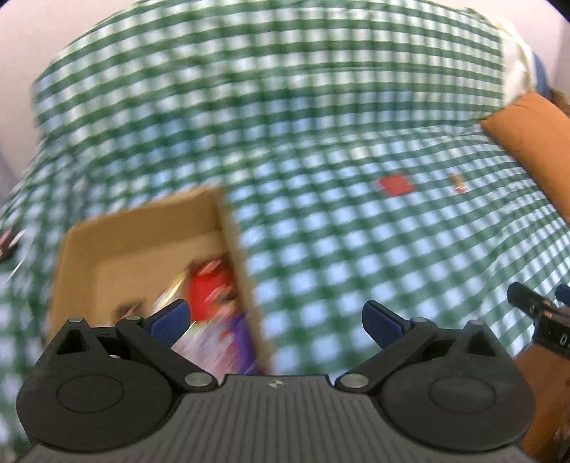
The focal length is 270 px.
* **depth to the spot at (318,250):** 46 centimeters
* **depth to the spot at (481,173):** 56 centimeters
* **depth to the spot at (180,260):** 43 centimeters
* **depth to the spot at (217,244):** 44 centimeters
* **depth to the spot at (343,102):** 59 centimeters
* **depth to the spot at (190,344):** 32 centimeters
